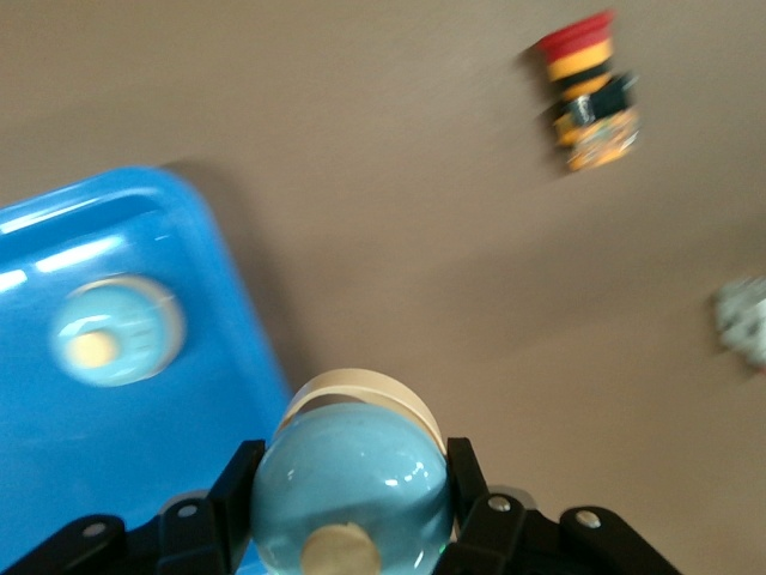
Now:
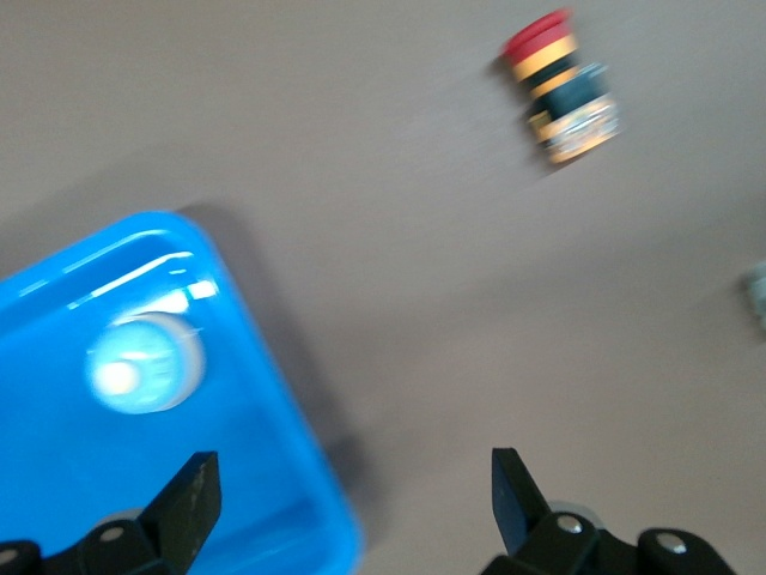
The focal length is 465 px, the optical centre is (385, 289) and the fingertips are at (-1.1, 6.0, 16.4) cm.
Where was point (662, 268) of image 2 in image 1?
[647, 279]
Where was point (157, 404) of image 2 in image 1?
[134, 375]
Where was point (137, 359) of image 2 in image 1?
[114, 331]
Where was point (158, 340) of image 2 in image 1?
[139, 310]
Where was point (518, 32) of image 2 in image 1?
[562, 29]
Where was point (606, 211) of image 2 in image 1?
[608, 221]
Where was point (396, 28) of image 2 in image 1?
out of view
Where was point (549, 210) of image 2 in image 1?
[556, 213]
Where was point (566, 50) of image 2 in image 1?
[603, 56]
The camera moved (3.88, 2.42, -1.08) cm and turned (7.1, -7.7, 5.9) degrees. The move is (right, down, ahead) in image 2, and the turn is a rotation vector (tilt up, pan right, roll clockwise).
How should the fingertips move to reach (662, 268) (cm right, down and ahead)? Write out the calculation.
Same point in image 1: (647, 279)
Lens distortion: small
Without the rotation = (647, 279) rotated by (-7.1, 7.7, -5.9) degrees = (737, 306)
Shift in x = 737 - 662 = 75 px
Pixels from centre = 737 - 385 = 352 px
Depth = (focal length * move right - pixels from centre * move ahead) / shift = (465 * 3.88 - 352 * (-1.08)) / 75 = (1804.2 - (-380.16)) / 75 = 2184.36 / 75 = 29.1 cm
Right of the camera: about 17.5 cm
Down from the camera: about -1.3 cm
Offset = (right, down, depth) - fingertips = (17.5, -1.3, 29.1) - (-1.1, 6.0, 16.4) = (18.6, -7.3, 12.7) cm
Between the fingers? no
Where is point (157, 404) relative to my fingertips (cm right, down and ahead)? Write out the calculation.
Same point in image 1: (134, 375)
Lens distortion: small
Without the rotation = (134, 375) rotated by (-7.1, 7.7, -5.9) degrees = (215, 451)
Shift in x = 215 - 157 = 58 px
Pixels from centre = 215 - 385 = -170 px
Depth = (focal length * move right - pixels from centre * move ahead) / shift = (465 * 3.88 - (-170) * (-1.08)) / 58 = (1804.2 - 183.6) / 58 = 1620.6 / 58 = 27.9 cm
Right of the camera: about -13.8 cm
Down from the camera: about 7.0 cm
Offset = (right, down, depth) - fingertips = (-13.8, 7.0, 27.9) - (-1.1, 6.0, 16.4) = (-12.7, 1.0, 11.5) cm
Between the fingers? no
